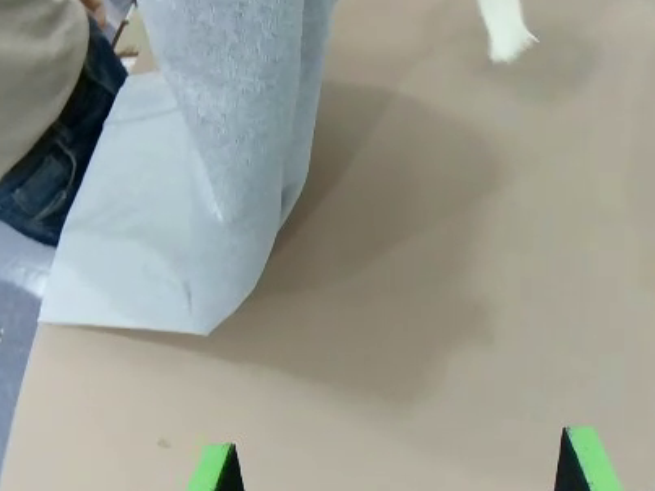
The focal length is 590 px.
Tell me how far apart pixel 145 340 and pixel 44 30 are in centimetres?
38.6

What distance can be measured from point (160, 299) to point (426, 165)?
270 mm

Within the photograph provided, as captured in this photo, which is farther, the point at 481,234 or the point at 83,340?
the point at 83,340

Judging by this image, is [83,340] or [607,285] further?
[83,340]

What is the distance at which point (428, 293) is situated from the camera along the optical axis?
18.32 inches

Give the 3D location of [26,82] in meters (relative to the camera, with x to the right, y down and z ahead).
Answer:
(-0.342, -0.187, 0.592)

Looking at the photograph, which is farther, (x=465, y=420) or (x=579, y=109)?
(x=579, y=109)

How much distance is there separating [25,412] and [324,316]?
32.5 centimetres

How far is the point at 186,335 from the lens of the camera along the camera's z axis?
0.507 meters

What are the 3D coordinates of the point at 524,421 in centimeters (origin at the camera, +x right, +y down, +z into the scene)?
(14.8, 13.2, 41.1)

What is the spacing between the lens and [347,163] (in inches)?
20.65

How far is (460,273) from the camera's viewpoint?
46.4 cm

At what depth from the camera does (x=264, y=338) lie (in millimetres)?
488

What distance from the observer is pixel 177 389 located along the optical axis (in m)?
0.492

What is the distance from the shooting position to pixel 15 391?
5.059 ft

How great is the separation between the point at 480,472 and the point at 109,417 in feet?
1.077

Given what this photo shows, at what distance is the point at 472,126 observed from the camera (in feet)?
1.658
